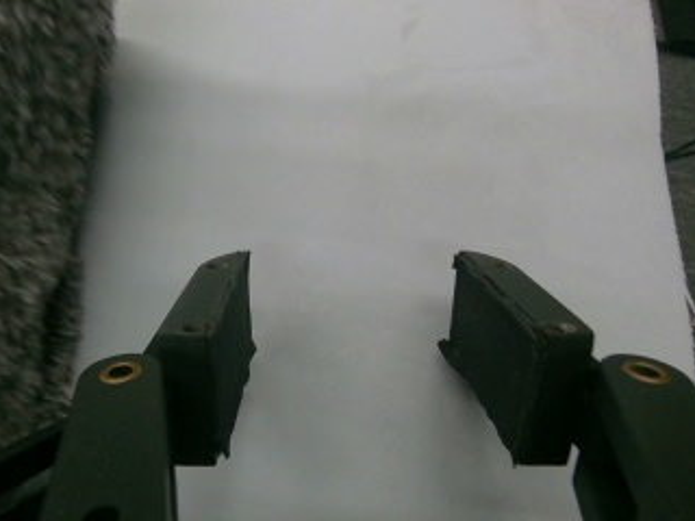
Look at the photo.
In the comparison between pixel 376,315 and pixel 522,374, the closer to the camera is pixel 522,374.
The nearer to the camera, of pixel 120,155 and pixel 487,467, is pixel 487,467.
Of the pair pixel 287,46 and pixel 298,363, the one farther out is pixel 287,46.
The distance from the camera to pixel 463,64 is 158 millimetres.
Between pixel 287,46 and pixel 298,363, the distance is 107 millimetres.
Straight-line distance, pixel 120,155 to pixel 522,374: 142 millimetres.
